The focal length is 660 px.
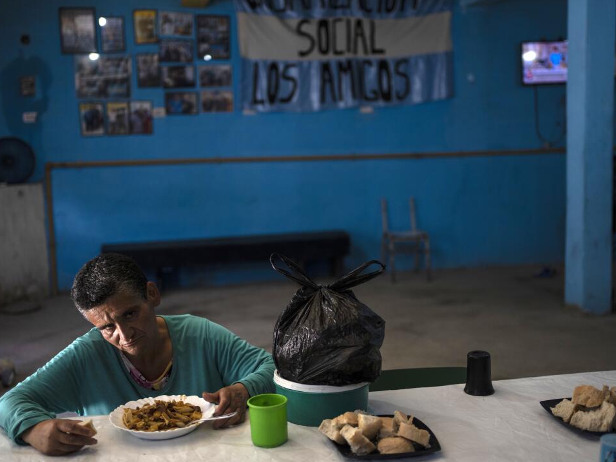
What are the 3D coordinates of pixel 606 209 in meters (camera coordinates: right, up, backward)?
(2.33, 0.17, -5.18)

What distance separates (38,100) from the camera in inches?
248

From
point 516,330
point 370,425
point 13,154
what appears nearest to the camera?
point 370,425

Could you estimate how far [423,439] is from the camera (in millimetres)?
1406

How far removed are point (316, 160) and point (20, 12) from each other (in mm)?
3163

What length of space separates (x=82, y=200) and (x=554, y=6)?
538cm

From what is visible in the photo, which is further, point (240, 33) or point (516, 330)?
point (240, 33)

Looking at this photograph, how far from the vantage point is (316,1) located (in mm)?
6779

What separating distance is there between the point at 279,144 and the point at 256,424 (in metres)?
5.56

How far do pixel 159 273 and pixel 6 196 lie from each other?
1562 mm

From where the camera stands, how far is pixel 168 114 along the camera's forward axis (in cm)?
657

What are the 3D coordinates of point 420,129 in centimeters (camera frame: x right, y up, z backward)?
(121, 108, -711)

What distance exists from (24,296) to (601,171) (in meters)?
5.22

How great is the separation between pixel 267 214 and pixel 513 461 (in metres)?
5.63

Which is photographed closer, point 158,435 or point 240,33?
point 158,435

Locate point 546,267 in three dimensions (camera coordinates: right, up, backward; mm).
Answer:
(2451, -377, -6797)

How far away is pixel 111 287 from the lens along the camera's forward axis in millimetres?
1671

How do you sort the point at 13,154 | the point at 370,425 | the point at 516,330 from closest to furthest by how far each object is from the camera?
1. the point at 370,425
2. the point at 516,330
3. the point at 13,154

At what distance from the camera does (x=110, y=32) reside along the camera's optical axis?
20.9 feet

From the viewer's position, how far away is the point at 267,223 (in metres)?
6.92

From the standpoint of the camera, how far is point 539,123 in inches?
289

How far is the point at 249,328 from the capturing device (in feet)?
16.5
